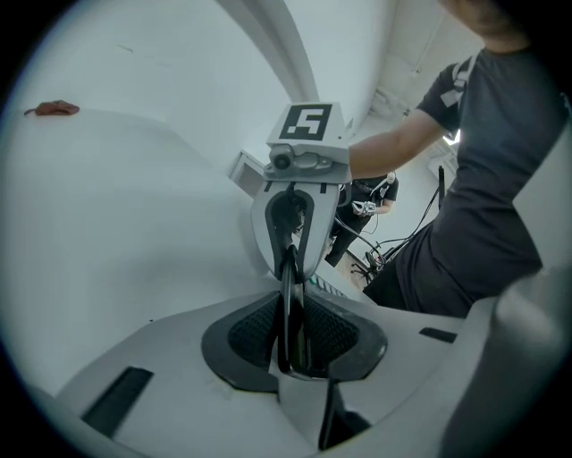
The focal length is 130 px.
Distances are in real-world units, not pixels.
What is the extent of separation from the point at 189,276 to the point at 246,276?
56 mm

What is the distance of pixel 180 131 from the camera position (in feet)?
1.409

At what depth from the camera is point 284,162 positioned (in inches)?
5.06

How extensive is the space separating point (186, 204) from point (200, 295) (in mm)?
120

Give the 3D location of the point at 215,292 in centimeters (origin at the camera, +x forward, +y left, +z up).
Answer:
(10.6, 6.3, -5.8)

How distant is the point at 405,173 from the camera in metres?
2.095

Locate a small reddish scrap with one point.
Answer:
(53, 107)

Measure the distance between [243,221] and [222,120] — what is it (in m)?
0.701

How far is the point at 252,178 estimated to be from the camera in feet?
3.350

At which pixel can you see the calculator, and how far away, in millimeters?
(288,296), 104 millimeters

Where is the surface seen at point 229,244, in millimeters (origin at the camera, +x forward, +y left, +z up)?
(151, 68, -20)

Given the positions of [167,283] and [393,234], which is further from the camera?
[393,234]

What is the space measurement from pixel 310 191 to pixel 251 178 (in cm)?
100.0

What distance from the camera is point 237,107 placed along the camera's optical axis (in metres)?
0.547

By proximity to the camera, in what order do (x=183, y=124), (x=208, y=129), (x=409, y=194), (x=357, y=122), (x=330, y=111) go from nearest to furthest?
(x=330, y=111) < (x=183, y=124) < (x=208, y=129) < (x=357, y=122) < (x=409, y=194)

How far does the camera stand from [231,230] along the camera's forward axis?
170 millimetres

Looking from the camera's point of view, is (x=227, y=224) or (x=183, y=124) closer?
(x=227, y=224)

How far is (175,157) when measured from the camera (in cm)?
20.8

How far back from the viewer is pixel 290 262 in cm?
11.3
